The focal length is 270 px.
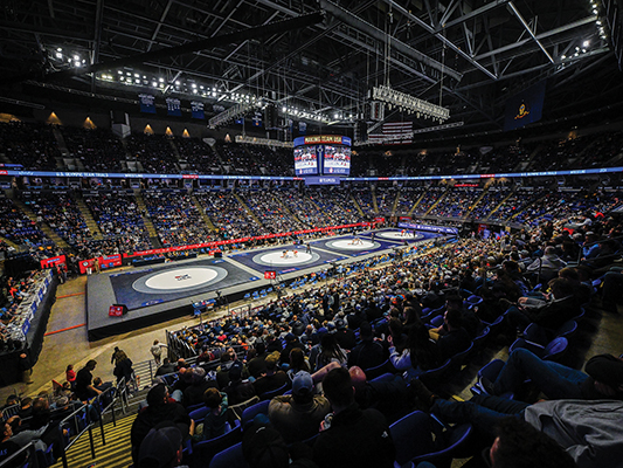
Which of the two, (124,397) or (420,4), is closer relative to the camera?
(124,397)

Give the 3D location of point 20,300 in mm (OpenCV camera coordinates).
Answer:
(-14329, 3268, 13844)

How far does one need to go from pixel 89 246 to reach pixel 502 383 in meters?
30.2

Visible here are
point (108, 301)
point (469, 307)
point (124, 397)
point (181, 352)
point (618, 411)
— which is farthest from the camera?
point (108, 301)

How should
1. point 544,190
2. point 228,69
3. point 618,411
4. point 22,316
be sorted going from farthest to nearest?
point 544,190 → point 228,69 → point 22,316 → point 618,411

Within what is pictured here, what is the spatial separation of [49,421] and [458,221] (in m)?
42.1

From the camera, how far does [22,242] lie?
2157 centimetres

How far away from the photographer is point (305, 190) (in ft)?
156

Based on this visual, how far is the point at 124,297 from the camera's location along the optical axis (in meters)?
16.8

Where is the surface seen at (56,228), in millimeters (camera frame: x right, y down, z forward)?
(-22583, -450, 24849)

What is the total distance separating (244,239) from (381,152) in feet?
121

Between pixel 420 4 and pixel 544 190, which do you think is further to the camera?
pixel 544 190

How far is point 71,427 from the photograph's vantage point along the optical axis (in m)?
5.27

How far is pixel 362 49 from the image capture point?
1720 centimetres

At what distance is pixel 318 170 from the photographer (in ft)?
83.5

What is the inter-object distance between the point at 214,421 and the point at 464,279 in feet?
23.1

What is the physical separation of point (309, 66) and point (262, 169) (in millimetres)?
23071

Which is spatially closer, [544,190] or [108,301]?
[108,301]

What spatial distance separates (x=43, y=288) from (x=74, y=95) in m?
23.7

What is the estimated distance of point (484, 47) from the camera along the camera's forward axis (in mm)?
17523

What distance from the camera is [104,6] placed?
13596 mm

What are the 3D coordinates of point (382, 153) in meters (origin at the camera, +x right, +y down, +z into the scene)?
(14.64, -16.29, 55.34)

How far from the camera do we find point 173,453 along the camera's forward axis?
2373mm
